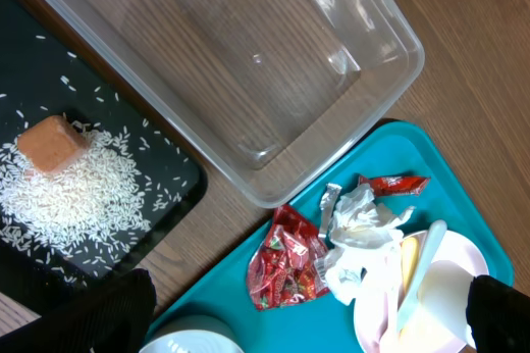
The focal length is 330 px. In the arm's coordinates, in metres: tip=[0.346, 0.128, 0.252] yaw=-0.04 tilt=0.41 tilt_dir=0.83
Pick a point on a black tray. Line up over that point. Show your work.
Black tray: pixel (29, 61)
Spot straight below the gripper: (251, 182)
Error right in the picture ≈ -0.177 m
Error up in the picture ≈ 0.097 m
Picture right, in the arm's axes = (cos(yaw), sin(yaw)) = (cos(-0.04), sin(-0.04)) = (0.999, -0.040)
Picture up, in the arm's axes = (-sin(yaw), cos(yaw)) = (0.040, 0.999)
Move = error right × picture right + error up × picture up = -0.177 × (0.999, -0.040) + 0.097 × (0.040, 0.999) = (-0.173, 0.104) m
Goal = tip + move = (0.346, 0.128) + (-0.173, 0.104) = (0.173, 0.232) m
Distance to move = √((-0.173)² + 0.104²) = 0.202 m
Lined up to begin with (within 0.02 m)? 0.202 ≥ 0.02, so no
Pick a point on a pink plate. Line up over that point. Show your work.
Pink plate: pixel (429, 338)
Spot straight below the gripper: (251, 182)
Error right in the picture ≈ 0.228 m
Error up in the picture ≈ -0.227 m
Picture right, in the arm's axes = (cos(yaw), sin(yaw)) = (cos(-0.04), sin(-0.04)) = (0.999, -0.040)
Picture up, in the arm's axes = (-sin(yaw), cos(yaw)) = (0.040, 0.999)
Move = error right × picture right + error up × picture up = 0.228 × (0.999, -0.040) + (-0.227) × (0.040, 0.999) = (0.219, -0.236) m
Goal = tip + move = (0.346, 0.128) + (0.219, -0.236) = (0.565, -0.108) m
Distance to move = √(0.219² + (-0.236)²) = 0.322 m
Lined up to begin with (within 0.02 m)? 0.322 ≥ 0.02, so no
